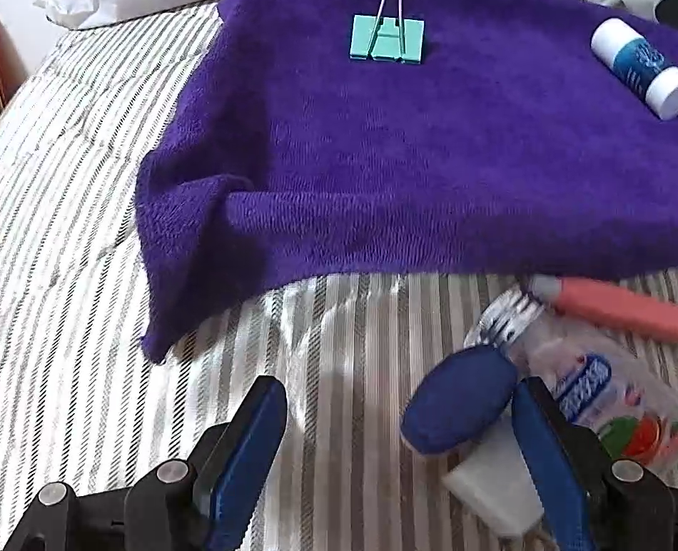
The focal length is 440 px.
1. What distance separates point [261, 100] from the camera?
Roughly 20.6 centimeters.
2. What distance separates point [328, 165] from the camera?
Roughly 18.9 centimeters.
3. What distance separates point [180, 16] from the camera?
Roughly 28.2 centimeters.
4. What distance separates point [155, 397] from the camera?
Roughly 14.5 centimeters.
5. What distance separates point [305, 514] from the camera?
Roughly 12.4 centimeters.
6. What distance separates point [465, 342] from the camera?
Roughly 14.4 centimeters.
